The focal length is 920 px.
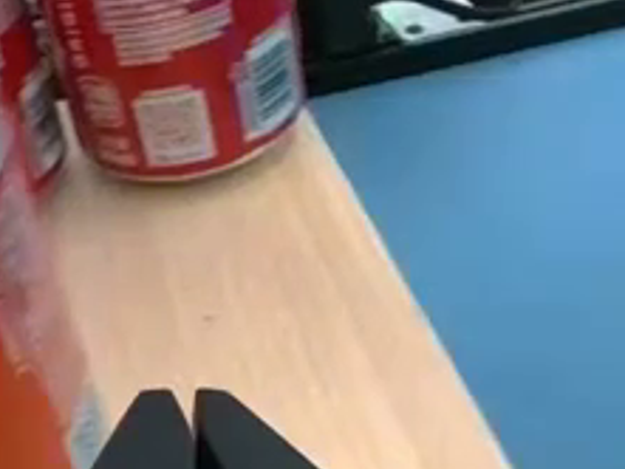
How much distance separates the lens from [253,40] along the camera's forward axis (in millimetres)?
223

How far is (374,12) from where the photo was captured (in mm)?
577

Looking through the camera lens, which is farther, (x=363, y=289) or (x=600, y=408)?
(x=600, y=408)

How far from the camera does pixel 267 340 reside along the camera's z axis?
7.79 inches

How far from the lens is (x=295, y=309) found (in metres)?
0.20

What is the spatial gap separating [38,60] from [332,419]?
118mm

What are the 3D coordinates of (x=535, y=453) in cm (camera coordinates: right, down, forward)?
(7.8, 8.0, 35.4)

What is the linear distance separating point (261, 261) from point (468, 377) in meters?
0.19

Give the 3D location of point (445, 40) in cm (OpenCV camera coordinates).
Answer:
(7.4, -11.4, 58.0)

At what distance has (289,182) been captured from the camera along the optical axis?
9.54 inches

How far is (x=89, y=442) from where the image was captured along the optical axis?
0.15 metres

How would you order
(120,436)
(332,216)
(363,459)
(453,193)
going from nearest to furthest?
(120,436), (363,459), (332,216), (453,193)

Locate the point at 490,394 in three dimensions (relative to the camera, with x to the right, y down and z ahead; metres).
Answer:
(0.066, 0.063, 0.378)

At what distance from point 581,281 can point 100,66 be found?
0.27 meters

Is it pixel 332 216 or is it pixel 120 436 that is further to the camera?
pixel 332 216

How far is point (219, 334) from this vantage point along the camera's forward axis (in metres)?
0.20

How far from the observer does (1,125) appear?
12.0 cm

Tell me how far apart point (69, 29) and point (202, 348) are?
0.08m

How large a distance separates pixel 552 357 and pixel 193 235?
21.1cm

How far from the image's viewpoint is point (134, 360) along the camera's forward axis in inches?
7.68

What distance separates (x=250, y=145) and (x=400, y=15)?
0.38 m

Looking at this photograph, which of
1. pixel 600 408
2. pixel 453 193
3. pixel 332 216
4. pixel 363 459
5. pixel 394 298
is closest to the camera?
pixel 363 459

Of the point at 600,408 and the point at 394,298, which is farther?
the point at 600,408
